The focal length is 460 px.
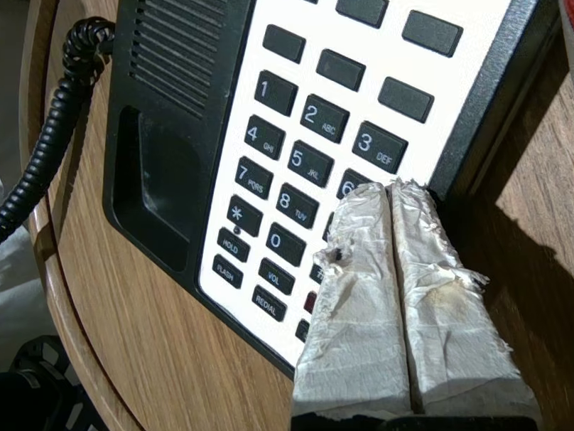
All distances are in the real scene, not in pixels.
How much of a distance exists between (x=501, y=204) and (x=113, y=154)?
0.539 feet

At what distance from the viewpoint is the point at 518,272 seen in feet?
0.482

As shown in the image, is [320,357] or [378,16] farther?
[378,16]

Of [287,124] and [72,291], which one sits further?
[72,291]

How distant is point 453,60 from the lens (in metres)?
0.109

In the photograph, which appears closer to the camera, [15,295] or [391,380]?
[391,380]

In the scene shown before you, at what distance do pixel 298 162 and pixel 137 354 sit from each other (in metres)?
0.192

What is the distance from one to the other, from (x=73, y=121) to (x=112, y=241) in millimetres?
72

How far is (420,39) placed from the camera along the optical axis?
11.3 centimetres

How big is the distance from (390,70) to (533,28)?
0.036 m

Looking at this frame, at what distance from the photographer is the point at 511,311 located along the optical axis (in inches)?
5.92

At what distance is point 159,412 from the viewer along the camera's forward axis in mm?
273

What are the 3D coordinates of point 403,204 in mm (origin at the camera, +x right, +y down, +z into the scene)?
(29, -3, 113)

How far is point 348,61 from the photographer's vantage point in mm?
127

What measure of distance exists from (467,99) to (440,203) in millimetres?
28

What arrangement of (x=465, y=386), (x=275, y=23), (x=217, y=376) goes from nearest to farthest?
(x=465, y=386), (x=275, y=23), (x=217, y=376)

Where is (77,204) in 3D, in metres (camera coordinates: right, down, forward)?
(-0.130, -0.007, 0.305)

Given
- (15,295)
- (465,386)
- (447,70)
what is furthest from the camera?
(15,295)

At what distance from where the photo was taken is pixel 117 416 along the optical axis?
0.290 metres

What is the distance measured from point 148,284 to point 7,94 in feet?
1.024

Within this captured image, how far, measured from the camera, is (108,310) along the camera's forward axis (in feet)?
0.972

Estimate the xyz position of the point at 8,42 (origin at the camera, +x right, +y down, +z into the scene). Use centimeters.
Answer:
(-26.2, -16.4, 46.9)

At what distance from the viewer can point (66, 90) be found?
276 millimetres
